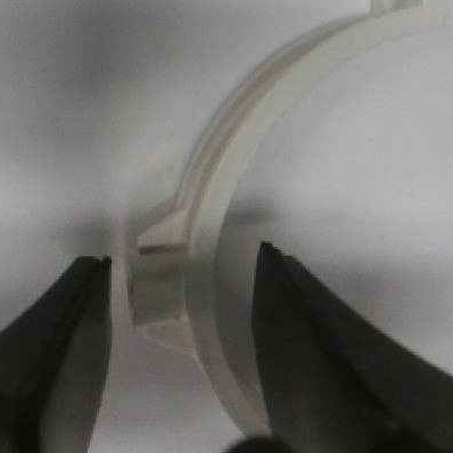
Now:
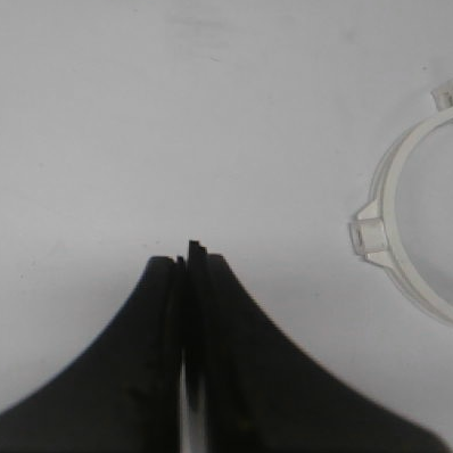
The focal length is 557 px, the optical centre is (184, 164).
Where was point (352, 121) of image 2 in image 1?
[176, 1]
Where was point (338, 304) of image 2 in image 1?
hidden
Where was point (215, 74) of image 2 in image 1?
out of view
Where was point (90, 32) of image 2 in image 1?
out of view
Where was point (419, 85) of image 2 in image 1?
out of view
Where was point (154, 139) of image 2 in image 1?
out of view
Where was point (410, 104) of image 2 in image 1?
out of view
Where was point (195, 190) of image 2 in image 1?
out of view
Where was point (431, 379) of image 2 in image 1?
out of view
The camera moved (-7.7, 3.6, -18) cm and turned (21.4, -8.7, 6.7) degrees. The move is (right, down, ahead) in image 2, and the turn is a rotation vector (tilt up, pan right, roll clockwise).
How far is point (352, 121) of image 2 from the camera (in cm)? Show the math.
In image 1: (176, 1)
Lens distortion: small
With the camera's turn undone = (176, 1) rotated by (-21.4, 8.7, -6.7) degrees = (254, 210)
Disparity in x = 254 - 352 = -98 px
Pixels from centre = 254 - 184 = 70 px
Depth = (focal length * move right - pixels from centre * move ahead) / disparity = (557 * (-7.7) - 70 * (-18)) / (-98) = (-4288.9 - (-1260)) / (-98) = -3028.9 / (-98) = 30.9 cm
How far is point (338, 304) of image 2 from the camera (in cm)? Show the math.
In image 1: hidden, so can't triangulate
Depth ≈ 29.2 cm
